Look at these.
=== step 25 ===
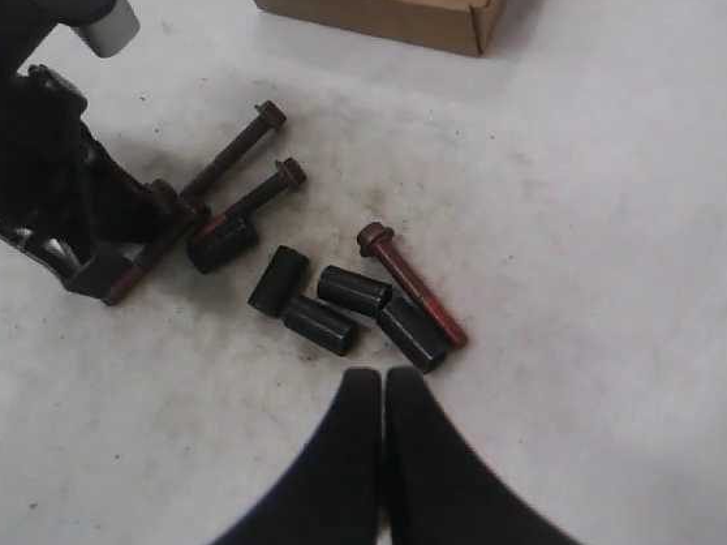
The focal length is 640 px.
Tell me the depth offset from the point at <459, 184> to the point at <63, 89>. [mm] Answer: -48 mm
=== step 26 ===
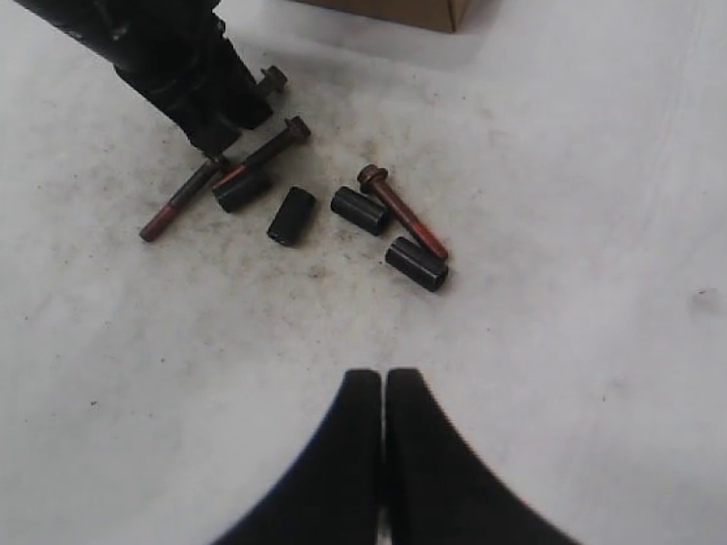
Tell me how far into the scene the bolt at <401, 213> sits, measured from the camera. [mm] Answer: 376 mm
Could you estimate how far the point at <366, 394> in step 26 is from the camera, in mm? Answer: 105 mm
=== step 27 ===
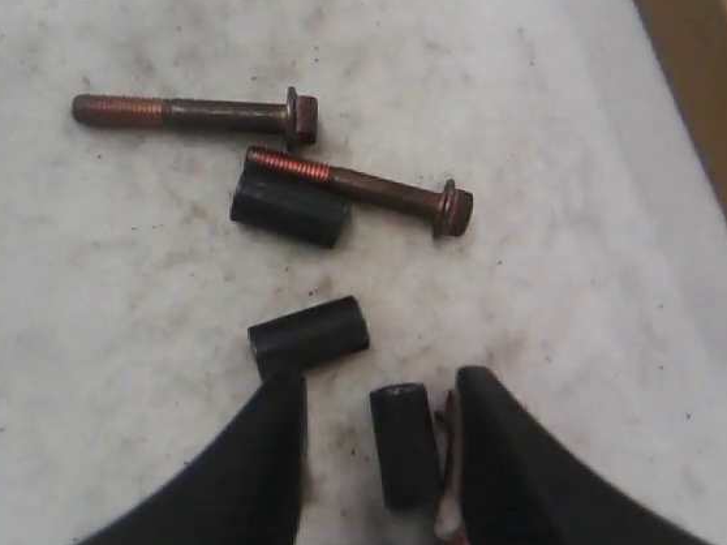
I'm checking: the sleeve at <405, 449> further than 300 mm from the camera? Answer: no
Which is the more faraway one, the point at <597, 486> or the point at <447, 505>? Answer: the point at <447, 505>
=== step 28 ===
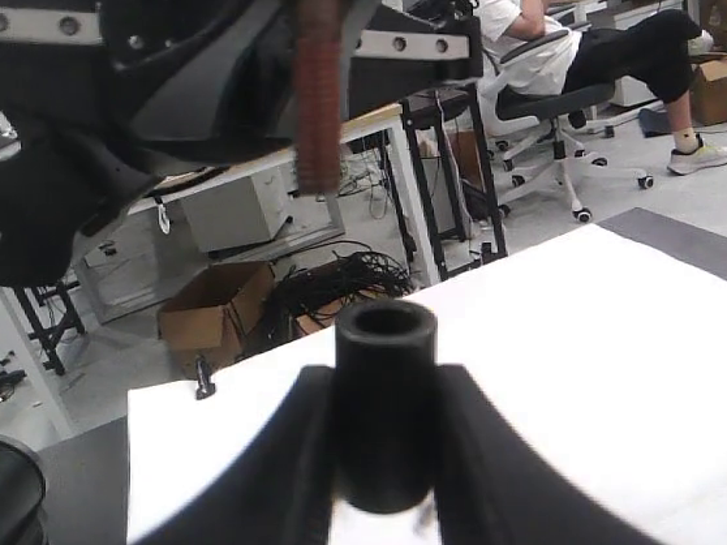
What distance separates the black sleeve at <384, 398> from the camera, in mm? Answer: 105 mm
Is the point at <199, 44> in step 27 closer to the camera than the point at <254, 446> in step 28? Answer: no
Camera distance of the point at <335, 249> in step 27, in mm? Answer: 210 mm
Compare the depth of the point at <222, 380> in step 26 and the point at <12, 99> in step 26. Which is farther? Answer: the point at <12, 99> in step 26
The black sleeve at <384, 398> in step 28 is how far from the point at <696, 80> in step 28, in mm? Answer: 3079 mm
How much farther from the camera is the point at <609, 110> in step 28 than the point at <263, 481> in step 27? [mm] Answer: 3087 mm
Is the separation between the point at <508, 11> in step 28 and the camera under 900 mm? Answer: no
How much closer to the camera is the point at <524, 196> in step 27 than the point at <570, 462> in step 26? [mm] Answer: 102 mm
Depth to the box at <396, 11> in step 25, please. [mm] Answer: 337 mm
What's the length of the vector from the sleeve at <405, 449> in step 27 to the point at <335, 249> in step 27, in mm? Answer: 66 mm
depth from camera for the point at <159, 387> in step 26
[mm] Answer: 387 mm
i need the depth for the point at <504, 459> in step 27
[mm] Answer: 88 mm
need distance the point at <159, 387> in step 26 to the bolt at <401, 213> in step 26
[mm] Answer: 175 mm
